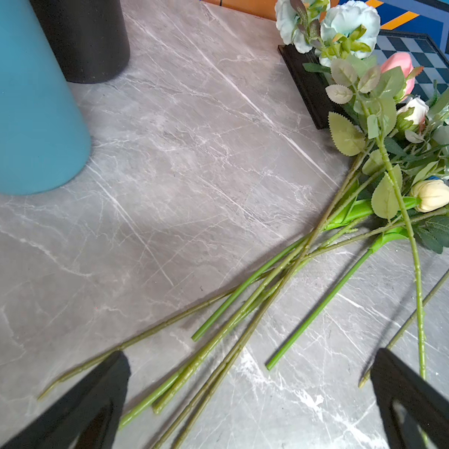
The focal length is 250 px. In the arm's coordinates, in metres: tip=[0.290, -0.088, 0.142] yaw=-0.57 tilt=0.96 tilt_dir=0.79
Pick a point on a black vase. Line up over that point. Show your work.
Black vase: pixel (84, 25)
Spot straight below the gripper: (208, 358)
Gap right in the image ≈ -0.142 m
Gap up in the image ≈ 0.258 m
Image right, in the arm's axes = (cos(yaw), sin(yaw)) = (cos(-0.57), sin(-0.57)) = (0.842, -0.540)
Image up, in the arm's axes = (-sin(yaw), cos(yaw)) = (0.540, 0.842)
Move = gap right × image right + gap up × image up = -0.142 × (0.842, -0.540) + 0.258 × (0.540, 0.842) = (0.020, 0.294) m
Goal = tip + move = (0.290, -0.088) + (0.020, 0.294) = (0.310, 0.206) m
Length of the move = √(0.020² + 0.294²) = 0.295 m
Lined up before moving (within 0.02 m)? 0.295 ≥ 0.02, so no
